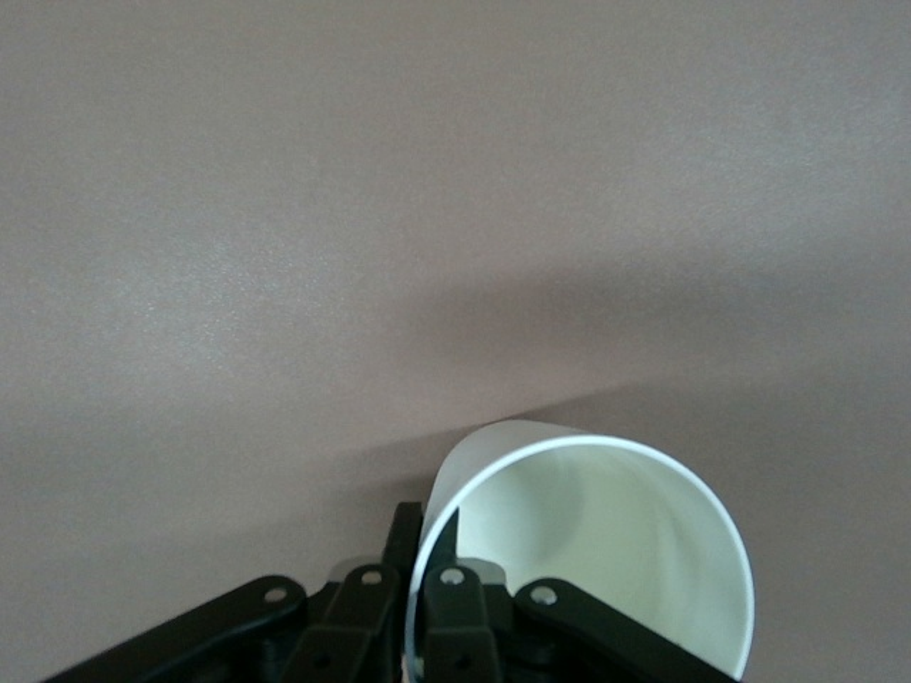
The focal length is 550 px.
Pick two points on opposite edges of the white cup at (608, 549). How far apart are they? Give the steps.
True size ~ 7.8 cm
Opposite edges: (419, 551), (744, 548)
Size in the image = sqrt((744 - 419)**2 + (551 - 548)**2) = 325 px
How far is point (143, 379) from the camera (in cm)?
19.3
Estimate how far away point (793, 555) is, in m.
0.203
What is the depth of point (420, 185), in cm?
19.0
